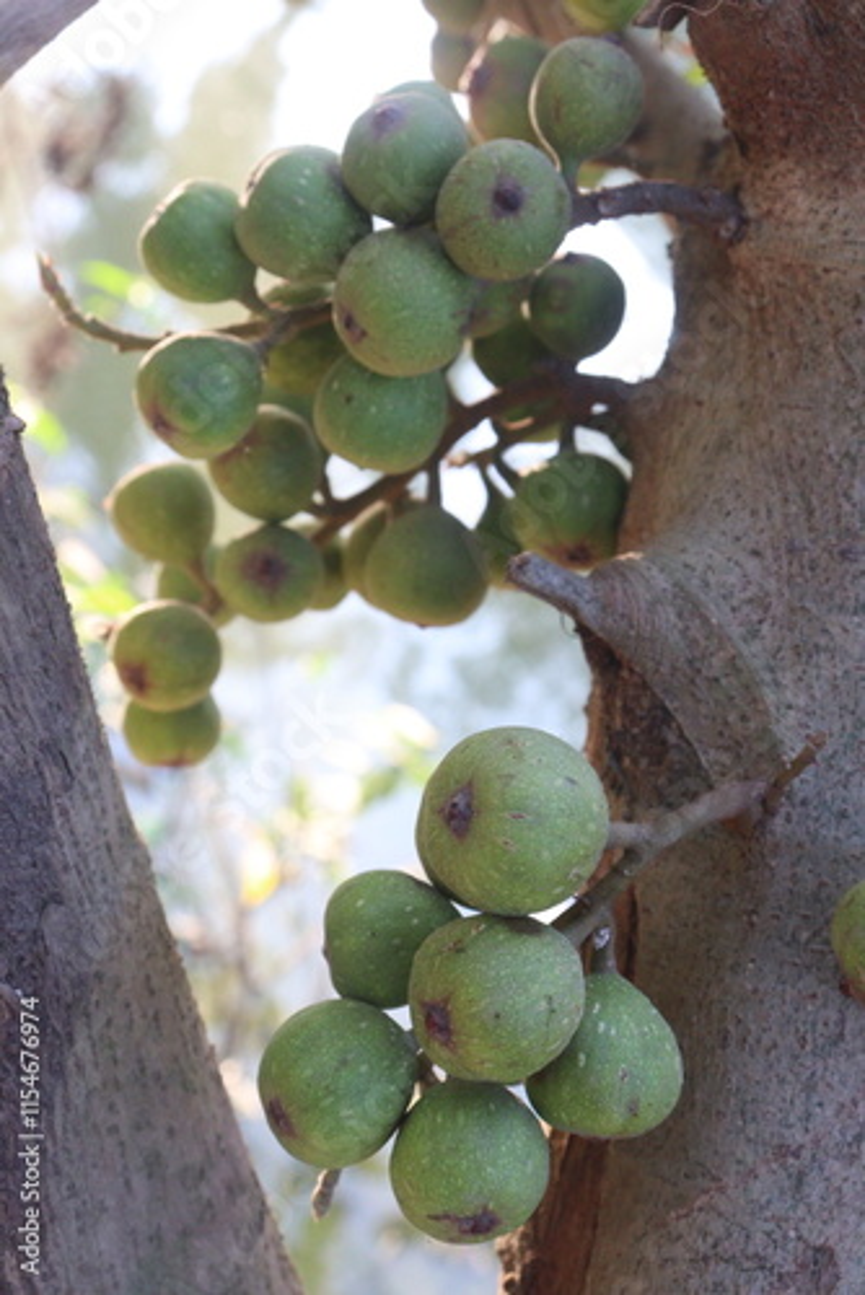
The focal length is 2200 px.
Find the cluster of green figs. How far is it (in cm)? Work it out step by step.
Location: (371, 369)
Endpoints: (133, 752), (584, 37)
Size in pixels = sqrt((584 - 133)^2 + (752 - 37)^2) = 845 px
Physical size ≈ 18.7 cm
Depth = focal length * physical size / size in pixels = 2200 * 18.7 / 845 = 48.7 cm
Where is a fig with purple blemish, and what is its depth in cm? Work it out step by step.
Location: (511, 819)
Endpoints: (428, 874), (594, 773)
Size in pixels = sqrt((594 - 428)^2 + (874 - 773)^2) = 194 px
Physical size ≈ 3.4 cm
Depth = focal length * physical size / size in pixels = 2200 * 3.4 / 194 = 38.6 cm
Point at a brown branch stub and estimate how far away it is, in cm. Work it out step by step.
Location: (664, 203)
Endpoints: (573, 200), (744, 213)
Size in pixels = sqrt((744 - 573)^2 + (213 - 200)^2) = 171 px
Physical size ≈ 3.7 cm
Depth = focal length * physical size / size in pixels = 2200 * 3.7 / 171 = 47.6 cm
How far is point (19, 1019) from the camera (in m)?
0.39
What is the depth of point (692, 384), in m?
0.49
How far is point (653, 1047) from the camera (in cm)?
40.1
